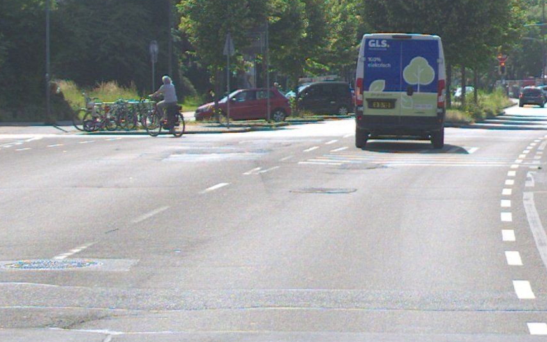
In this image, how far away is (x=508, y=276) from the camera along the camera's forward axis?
16451 mm

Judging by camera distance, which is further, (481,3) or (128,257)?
(481,3)

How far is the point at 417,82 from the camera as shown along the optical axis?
161ft

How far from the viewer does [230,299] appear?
1469 centimetres

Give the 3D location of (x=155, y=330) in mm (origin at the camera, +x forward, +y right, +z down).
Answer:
(12896, -686, 926)

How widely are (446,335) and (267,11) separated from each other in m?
67.6

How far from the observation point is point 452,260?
18.0 metres

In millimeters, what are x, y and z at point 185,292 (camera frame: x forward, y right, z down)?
(15007, -600, 817)

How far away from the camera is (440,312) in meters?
13.9

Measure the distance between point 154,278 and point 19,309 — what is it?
2.32m

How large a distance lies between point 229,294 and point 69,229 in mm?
6558

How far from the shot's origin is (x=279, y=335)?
41.4 feet

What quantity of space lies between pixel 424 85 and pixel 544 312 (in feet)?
115

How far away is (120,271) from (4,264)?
1178mm

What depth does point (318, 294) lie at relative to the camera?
14.9 meters

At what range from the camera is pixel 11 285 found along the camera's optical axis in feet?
50.6

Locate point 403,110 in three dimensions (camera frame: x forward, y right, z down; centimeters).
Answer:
(4891, 290, -135)

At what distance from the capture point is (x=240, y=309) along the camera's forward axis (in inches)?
554

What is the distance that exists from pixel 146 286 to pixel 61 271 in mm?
1349
